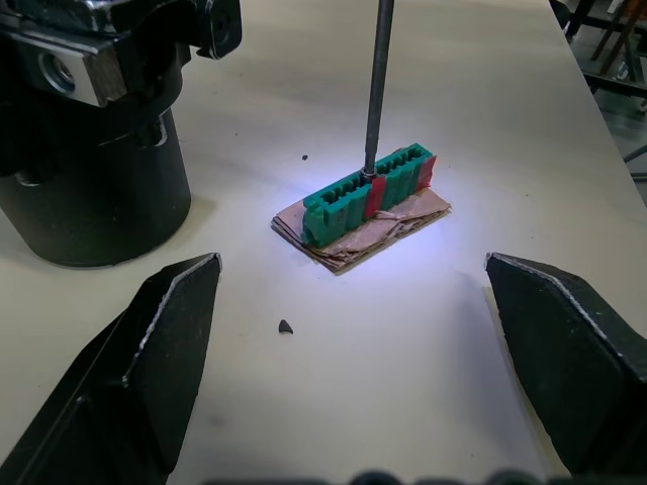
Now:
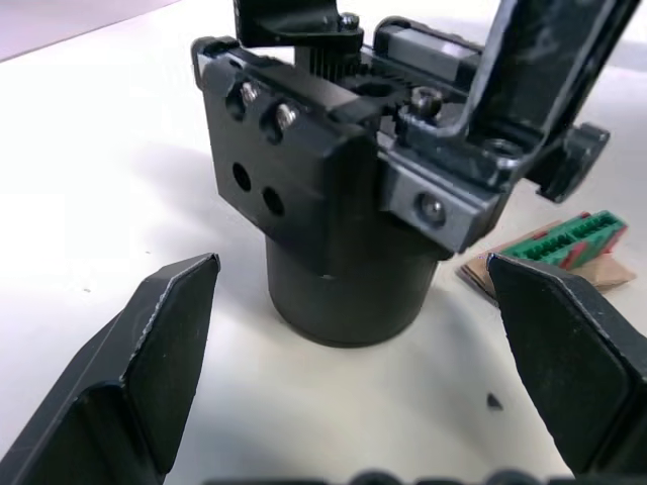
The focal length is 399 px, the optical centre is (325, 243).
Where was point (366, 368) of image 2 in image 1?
hidden
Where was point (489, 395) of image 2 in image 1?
[282, 321]
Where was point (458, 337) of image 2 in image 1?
[258, 275]
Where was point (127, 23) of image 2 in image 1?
out of view
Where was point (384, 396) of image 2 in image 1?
hidden
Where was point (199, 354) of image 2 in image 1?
on the gripper
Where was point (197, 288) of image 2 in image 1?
on the gripper
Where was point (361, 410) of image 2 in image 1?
hidden
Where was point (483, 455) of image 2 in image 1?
[261, 380]
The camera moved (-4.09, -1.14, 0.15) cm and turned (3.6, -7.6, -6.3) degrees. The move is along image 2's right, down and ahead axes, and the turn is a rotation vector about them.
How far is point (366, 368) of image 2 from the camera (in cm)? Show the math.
Same point in image 1: hidden, so can't triangulate
Depth by eye ≈ 10.1 cm
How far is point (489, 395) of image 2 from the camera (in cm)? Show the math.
Same point in image 1: (282, 321)
Lens distortion: small
With the camera's turn undone = (282, 321) rotated by (-3.6, 7.6, 6.3) degrees = (325, 344)
Shift in x = 325 − 489 = -164 px
Pixels from centre = 325 − 325 = 0 px
Depth = (focal length × move right − pixels from centre × move ahead) / shift = (399 × (-4.09) − 0 × 0.15) / (-164) = (-1631.91 − 0) / (-164) = -1631.91 / (-164) = 10.0 cm
